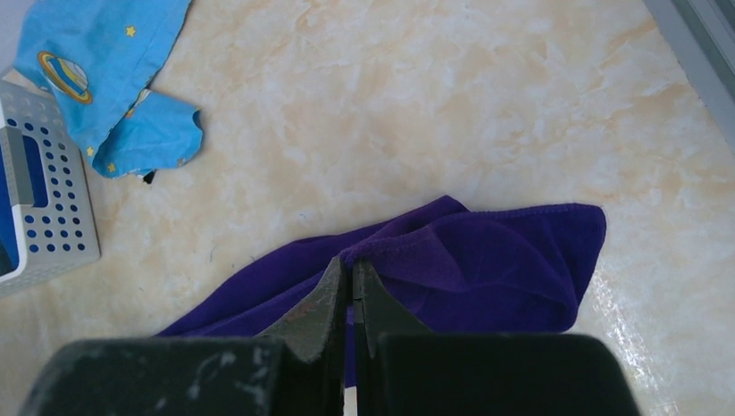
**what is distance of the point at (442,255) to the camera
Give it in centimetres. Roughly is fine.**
26 cm

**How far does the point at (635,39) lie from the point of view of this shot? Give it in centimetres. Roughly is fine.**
28 cm

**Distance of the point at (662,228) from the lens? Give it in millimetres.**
268 mm

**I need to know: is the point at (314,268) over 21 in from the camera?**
nope

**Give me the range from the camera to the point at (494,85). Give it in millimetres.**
307 mm

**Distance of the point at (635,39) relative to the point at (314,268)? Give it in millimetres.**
304 mm

